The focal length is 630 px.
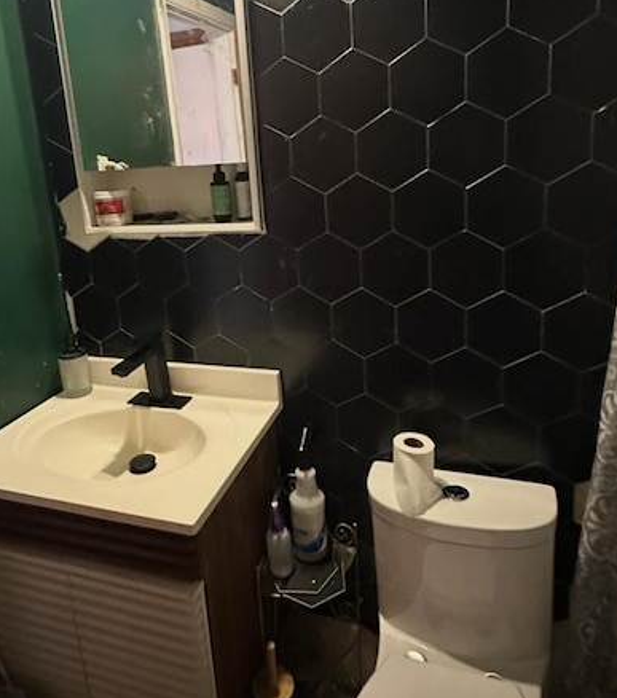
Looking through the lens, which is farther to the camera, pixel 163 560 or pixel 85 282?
pixel 85 282

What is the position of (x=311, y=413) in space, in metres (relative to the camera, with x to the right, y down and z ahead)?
(0.01, 0.16, 1.54)

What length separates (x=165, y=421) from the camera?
4.99 feet

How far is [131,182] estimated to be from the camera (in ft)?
5.09

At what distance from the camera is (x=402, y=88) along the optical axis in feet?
4.24

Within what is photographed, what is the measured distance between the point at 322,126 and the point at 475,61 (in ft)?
1.06

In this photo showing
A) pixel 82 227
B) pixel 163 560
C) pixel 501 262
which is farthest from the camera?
pixel 82 227

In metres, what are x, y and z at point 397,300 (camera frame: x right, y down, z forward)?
(0.19, -0.11, 1.40)

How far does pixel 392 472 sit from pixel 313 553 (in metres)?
0.28

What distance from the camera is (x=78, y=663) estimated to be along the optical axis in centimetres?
126

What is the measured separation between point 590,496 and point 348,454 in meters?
0.55

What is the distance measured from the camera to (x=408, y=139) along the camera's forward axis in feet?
4.31

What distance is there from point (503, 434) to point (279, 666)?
2.60 feet

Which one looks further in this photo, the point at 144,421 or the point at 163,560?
the point at 144,421

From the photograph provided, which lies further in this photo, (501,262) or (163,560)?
(501,262)

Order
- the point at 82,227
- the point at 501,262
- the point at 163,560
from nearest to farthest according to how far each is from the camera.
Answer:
1. the point at 163,560
2. the point at 501,262
3. the point at 82,227

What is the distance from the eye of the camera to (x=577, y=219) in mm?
1268

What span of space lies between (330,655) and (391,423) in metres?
0.72

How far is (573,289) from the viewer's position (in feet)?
4.27

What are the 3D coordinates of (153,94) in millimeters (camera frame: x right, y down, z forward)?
(-360, -587, 1448)

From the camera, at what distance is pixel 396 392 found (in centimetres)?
146

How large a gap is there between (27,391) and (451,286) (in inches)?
41.2

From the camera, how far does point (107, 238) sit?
1570mm
